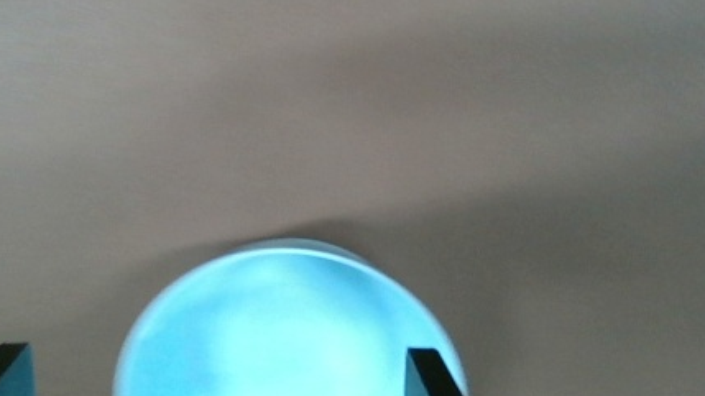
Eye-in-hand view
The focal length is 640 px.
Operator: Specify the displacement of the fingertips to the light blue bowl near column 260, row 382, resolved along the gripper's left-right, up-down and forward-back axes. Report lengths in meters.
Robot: right by 0.009 meters, then down by 0.056 meters, then forward by 0.094 meters
